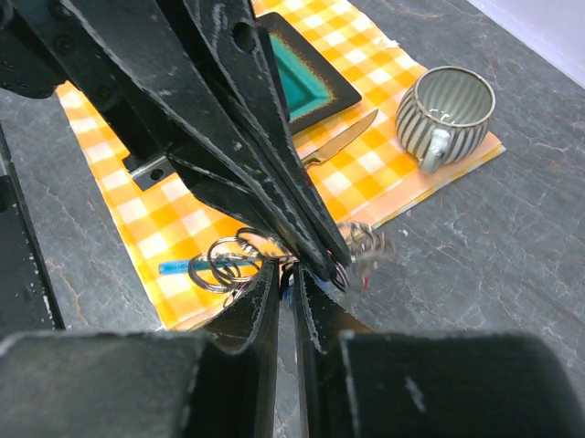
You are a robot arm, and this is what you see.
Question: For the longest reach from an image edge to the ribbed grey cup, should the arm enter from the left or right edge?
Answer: left

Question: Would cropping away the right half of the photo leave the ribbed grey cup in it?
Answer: no

